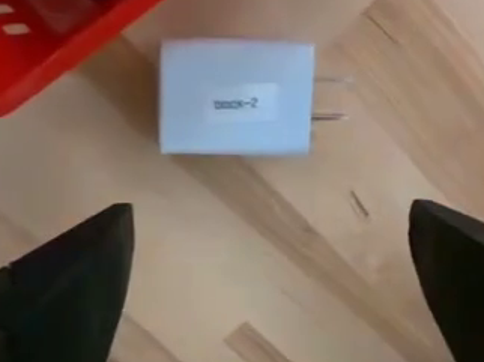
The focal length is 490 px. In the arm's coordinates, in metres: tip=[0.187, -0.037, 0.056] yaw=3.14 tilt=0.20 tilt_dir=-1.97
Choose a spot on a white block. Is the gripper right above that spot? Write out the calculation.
White block: at (236, 98)
Going straight down, the gripper lands at: (249, 160)
Gap right in the picture ≈ -0.007 m
Gap up in the picture ≈ 0.025 m
Picture right, in the arm's axes = (cos(yaw), sin(yaw)) = (cos(3.14), sin(3.14)) = (-1.000, 0.002)
Picture up, in the arm's axes = (-sin(yaw), cos(yaw)) = (-0.002, -1.000)
Move = gap right · picture right + gap up · picture up = -0.007 · (-1.000, 0.002) + 0.025 · (-0.002, -1.000) = (0.007, -0.025) m
Target = tip + move = (0.187, -0.037) + (0.007, -0.025) = (0.194, -0.062) m
Length of the move = √(0.007² + (-0.025)²) = 0.026 m
Lined up (within 0.02 m)? 0.026 ≥ 0.02, so no
